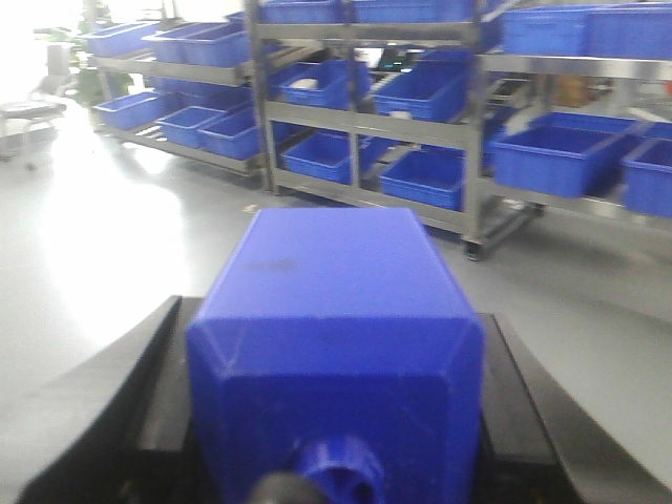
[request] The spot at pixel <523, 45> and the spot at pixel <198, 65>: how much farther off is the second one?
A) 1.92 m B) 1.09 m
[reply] B
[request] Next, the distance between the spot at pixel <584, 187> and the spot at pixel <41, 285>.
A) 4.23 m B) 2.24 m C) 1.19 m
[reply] B
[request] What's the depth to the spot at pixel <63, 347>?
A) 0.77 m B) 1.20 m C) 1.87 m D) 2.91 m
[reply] C
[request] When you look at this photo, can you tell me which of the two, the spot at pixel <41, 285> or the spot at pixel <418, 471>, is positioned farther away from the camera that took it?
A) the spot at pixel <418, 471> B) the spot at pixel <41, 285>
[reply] B
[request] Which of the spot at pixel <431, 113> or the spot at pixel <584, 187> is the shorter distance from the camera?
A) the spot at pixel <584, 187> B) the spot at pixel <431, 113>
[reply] A
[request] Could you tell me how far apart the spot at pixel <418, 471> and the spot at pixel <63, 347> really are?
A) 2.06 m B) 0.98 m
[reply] A
